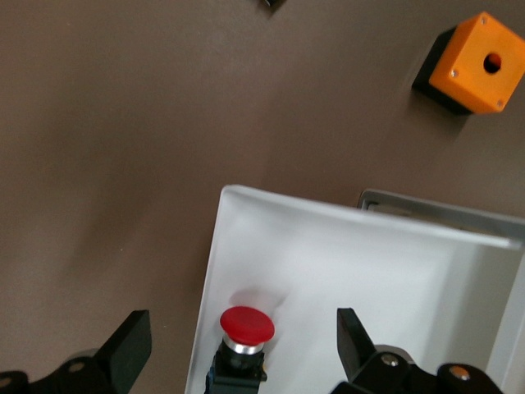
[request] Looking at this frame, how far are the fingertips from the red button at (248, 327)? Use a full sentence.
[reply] The gap from the gripper tips to the red button at (248, 327) is around 5.3 centimeters.
